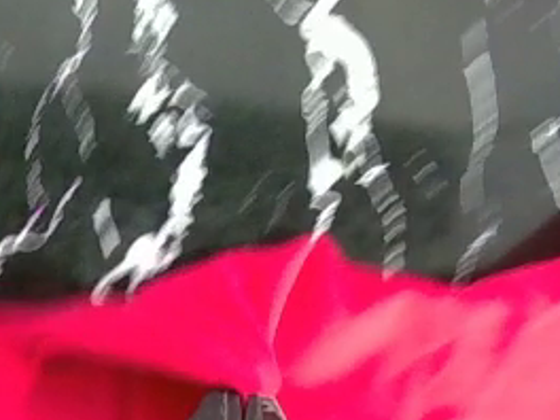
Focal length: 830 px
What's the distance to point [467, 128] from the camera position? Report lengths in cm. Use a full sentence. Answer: Relative to the camera, point [467, 128] sits at a depth of 25.4 cm.
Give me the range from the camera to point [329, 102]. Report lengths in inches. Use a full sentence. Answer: In camera coordinates, point [329, 102] has a depth of 9.2 in.
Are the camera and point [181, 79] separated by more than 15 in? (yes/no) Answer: No.
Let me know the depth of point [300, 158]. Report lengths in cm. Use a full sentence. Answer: Point [300, 158] has a depth from the camera of 22.8 cm.
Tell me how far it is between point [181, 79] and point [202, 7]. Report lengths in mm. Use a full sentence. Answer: The distance separating point [181, 79] and point [202, 7] is roughly 20 mm.
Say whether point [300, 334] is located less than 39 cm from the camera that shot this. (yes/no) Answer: Yes.
